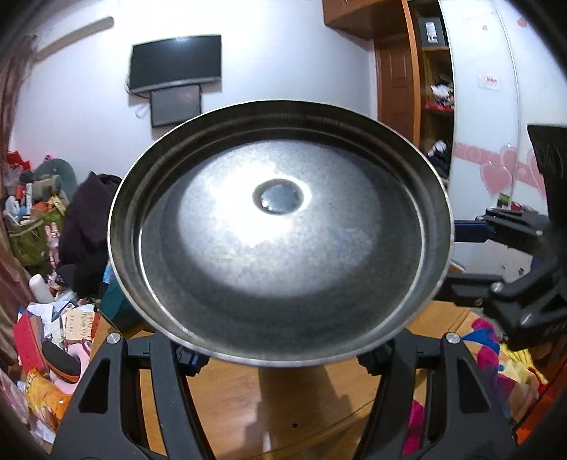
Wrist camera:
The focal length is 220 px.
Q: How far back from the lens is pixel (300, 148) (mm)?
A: Around 149 mm.
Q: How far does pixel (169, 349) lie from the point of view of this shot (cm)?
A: Around 6.5 cm.
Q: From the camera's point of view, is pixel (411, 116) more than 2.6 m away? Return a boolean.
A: False
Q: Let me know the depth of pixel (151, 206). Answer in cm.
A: Around 11.8 cm.
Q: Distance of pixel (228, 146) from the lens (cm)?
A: Around 14.6 cm.
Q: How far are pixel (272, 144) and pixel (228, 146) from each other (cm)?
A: Around 3.2 cm.
